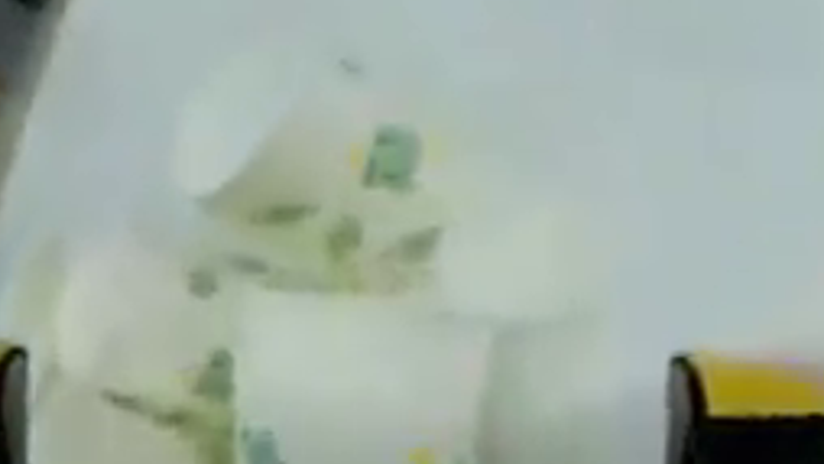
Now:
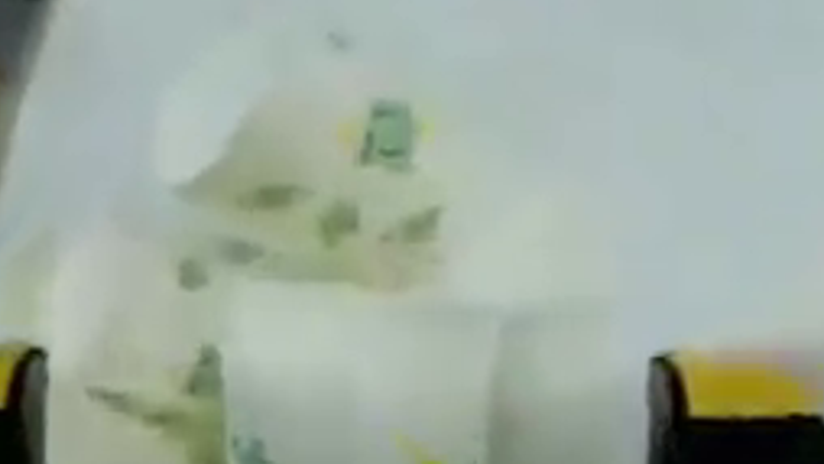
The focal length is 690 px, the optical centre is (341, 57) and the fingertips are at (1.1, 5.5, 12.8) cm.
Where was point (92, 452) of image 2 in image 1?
[102, 451]
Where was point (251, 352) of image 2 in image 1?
[265, 354]
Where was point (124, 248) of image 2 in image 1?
[142, 257]
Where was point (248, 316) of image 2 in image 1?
[261, 321]
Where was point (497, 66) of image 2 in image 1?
[498, 92]
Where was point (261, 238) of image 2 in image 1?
[265, 253]
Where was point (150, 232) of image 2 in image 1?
[168, 242]
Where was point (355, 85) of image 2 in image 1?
[365, 110]
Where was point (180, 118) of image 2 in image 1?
[199, 133]
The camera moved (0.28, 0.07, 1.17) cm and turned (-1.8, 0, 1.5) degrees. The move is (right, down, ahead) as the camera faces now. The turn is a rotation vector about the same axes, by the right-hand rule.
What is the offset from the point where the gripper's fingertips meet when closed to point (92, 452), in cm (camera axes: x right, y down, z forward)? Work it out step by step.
Match in image 1: (102, 451)
Lens distortion: too large to triangulate
Estimated depth ≈ 14.3 cm
Right of the camera ≈ -6.2 cm
Down from the camera ≈ 9.8 cm
Offset = (right, down, depth) − fingertips = (-6.2, 9.8, 14.3) − (1.1, 5.5, 12.8) = (-7.3, 4.3, 1.5) cm
Between the fingers? no
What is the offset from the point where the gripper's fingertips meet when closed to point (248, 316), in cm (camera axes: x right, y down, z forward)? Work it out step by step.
Match in image 1: (261, 321)
Lens distortion: small
With the camera's turn undone = (261, 321) rotated by (1.8, 0, -1.5) degrees = (268, 298)
Shift in x = 268 − 248 = 20 px
Pixels from centre = 268 − 341 = -73 px
Depth = (focal length × move right − pixels from centre × move ahead) ÷ shift = (690 × 0.28 − (-73) × 1.17) ÷ 20 = (193.2 − (-85.41)) ÷ 20 = 278.61 ÷ 20 = 13.9 cm
Right of the camera ≈ -2.0 cm
Down from the camera ≈ 5.5 cm
Offset = (right, down, depth) − fingertips = (-2.0, 5.5, 13.9) − (1.1, 5.5, 12.8) = (-3.1, 0.0, 1.1) cm
Between the fingers? maybe
